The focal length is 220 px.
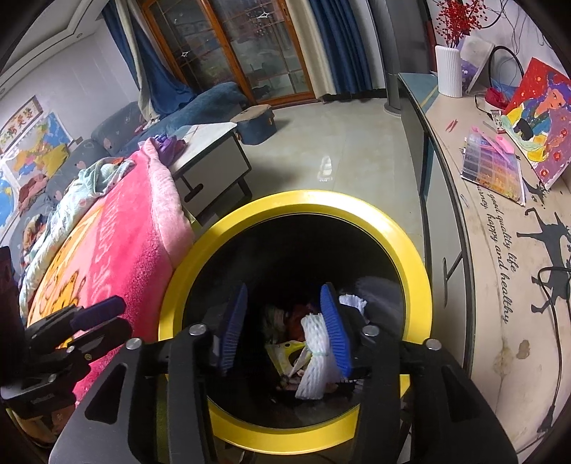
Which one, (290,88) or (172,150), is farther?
(290,88)

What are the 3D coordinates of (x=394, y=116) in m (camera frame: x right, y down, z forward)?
(0.826, -0.873, 1.302)

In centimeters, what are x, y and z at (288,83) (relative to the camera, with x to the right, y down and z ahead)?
(5.3, -162.7, 196.7)

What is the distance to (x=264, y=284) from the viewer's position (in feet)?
1.11

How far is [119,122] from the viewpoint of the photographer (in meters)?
2.05

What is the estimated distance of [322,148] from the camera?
1272mm

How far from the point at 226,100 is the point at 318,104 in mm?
901

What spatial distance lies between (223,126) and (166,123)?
3.710 feet

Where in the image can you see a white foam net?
(314, 357)

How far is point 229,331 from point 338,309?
4.9cm

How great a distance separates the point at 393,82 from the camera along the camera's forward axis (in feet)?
3.72

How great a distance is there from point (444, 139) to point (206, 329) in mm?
546

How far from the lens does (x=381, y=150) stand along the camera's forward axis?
1100 millimetres

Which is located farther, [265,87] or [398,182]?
[265,87]

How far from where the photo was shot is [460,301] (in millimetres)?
242

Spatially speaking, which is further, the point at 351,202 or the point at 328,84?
the point at 328,84

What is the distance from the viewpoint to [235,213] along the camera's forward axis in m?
0.27

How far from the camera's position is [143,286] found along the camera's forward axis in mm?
196
